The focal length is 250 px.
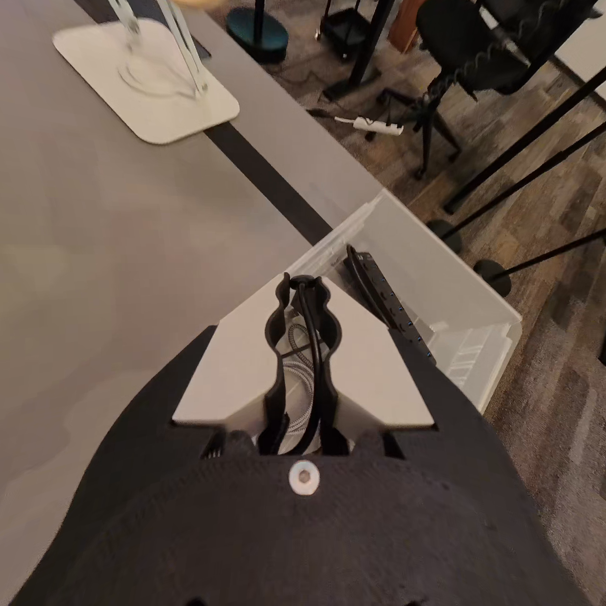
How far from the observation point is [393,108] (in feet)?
5.762

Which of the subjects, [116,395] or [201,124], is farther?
[201,124]

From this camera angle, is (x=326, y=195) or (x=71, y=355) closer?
(x=71, y=355)

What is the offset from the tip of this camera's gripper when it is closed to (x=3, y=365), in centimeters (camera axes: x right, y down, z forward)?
(-27.6, 7.2, 8.2)

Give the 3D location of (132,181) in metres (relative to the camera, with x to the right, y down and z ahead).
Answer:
(-0.218, -0.154, 0.324)

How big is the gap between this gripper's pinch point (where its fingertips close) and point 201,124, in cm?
36.7

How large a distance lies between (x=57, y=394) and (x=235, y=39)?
2.050m

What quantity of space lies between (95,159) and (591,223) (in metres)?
3.015

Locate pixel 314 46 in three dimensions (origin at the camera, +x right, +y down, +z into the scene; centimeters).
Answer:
(8.1, -176.0, 174.7)

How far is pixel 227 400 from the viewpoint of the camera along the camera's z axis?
0.068 meters

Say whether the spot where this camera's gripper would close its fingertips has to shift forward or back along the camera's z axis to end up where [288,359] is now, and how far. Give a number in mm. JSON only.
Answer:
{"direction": "forward", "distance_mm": 148}

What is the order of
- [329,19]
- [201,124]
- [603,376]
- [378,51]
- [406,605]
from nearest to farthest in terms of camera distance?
[406,605] < [201,124] < [603,376] < [329,19] < [378,51]

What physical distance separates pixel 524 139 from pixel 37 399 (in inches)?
77.45

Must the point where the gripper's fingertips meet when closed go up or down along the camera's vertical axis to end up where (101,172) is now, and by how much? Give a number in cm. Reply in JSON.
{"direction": "up", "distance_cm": 14.8}

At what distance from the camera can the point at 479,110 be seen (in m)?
2.060

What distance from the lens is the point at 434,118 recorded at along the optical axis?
1.564 meters

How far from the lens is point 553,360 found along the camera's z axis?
141.2cm

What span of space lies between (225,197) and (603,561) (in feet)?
6.756

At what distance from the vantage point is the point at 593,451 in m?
1.286

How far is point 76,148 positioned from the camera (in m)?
0.319

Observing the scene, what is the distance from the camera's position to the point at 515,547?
4.3 cm

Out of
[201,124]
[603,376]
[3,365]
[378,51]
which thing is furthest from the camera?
[378,51]

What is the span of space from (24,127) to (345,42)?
6.883 feet

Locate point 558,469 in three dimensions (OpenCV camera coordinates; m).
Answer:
(1.209, 0.787, 1.202)

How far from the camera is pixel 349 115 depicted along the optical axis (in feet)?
5.302

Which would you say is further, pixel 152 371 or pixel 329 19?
pixel 329 19

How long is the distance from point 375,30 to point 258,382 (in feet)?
6.890
